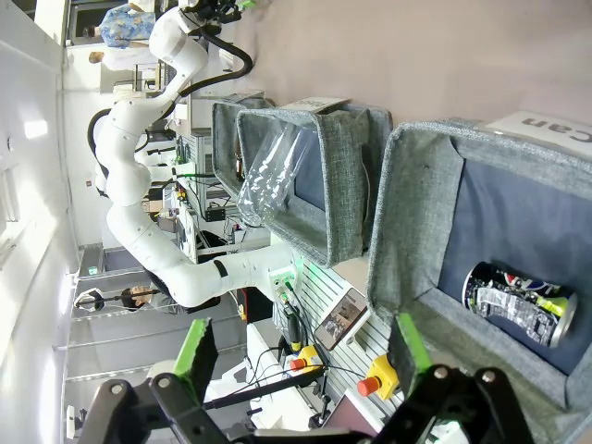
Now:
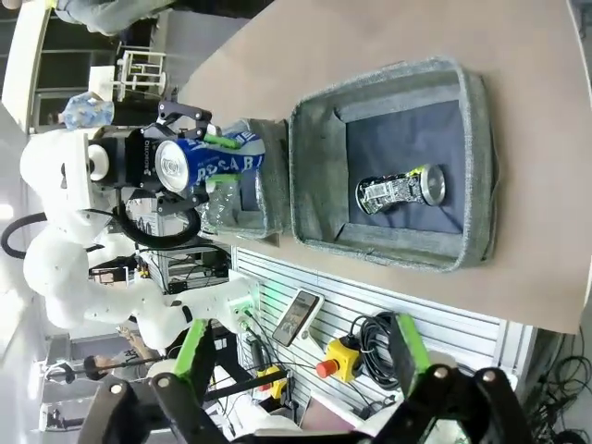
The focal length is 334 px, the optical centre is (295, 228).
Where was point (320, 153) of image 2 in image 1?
[418, 188]
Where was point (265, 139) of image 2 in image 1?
[341, 145]
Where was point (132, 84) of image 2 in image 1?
out of view
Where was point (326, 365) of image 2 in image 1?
[367, 383]
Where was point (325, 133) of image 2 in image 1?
[430, 161]
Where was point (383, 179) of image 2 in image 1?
[506, 288]
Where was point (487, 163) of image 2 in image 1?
out of view
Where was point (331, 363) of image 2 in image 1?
[373, 380]
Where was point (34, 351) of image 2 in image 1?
[67, 262]
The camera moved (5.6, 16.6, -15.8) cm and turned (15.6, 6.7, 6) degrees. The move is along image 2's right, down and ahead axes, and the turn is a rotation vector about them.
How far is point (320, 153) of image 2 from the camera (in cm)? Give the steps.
Same point in image 1: (418, 188)
Lens distortion: small
With the camera's turn undone = (418, 188) rotated by (-15.6, -6.7, -6) degrees = (375, 269)
Disparity in y = 269 - 153 = 116 px
Pixels from centre = 269 - 228 = 41 px
Depth = (focal length * move down - pixels from centre * move ahead) / disparity = (334 * 16.6 - 41 * (-15.8)) / 116 = (5544.4 - (-647.8)) / 116 = 6192.2 / 116 = 53.4 cm
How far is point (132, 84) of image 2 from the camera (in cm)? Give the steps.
Same point in image 1: out of view, so can't triangulate
Estimated depth ≈ 402.0 cm
